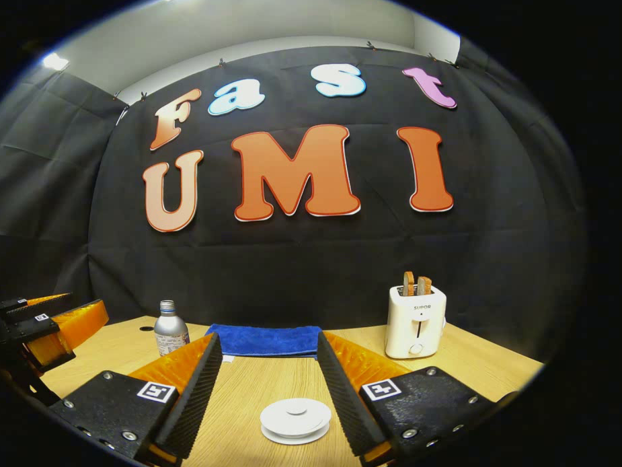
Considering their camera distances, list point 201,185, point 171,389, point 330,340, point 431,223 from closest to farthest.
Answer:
point 171,389, point 330,340, point 431,223, point 201,185

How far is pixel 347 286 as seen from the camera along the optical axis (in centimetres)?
59.1

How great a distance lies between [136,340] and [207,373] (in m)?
0.610

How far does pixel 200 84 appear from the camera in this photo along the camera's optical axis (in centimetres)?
64.2

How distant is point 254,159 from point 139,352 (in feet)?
2.351

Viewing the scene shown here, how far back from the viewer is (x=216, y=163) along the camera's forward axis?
610 mm

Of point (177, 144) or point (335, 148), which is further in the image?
point (177, 144)

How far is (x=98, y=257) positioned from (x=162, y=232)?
44.3 centimetres

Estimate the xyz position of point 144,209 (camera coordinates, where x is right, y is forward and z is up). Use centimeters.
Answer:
(-61.4, 61.9, 11.2)

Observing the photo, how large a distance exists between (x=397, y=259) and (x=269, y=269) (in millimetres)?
374

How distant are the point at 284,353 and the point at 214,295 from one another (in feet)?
1.043

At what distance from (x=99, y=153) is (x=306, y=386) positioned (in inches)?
53.30

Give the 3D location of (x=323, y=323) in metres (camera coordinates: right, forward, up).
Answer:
(0.050, 0.596, -0.304)

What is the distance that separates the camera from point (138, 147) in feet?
2.082

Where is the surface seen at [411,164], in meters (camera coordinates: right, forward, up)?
(0.309, 0.561, 0.229)

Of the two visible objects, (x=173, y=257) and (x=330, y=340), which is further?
(x=173, y=257)

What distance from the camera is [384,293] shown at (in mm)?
588

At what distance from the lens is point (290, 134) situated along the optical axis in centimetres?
59.3

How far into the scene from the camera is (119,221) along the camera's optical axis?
2.049 ft

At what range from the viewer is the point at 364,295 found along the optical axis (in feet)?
1.936

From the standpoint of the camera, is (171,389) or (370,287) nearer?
(171,389)

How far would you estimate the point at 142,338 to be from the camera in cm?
42.6

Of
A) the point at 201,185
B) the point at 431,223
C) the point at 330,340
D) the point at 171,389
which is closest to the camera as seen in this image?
the point at 171,389
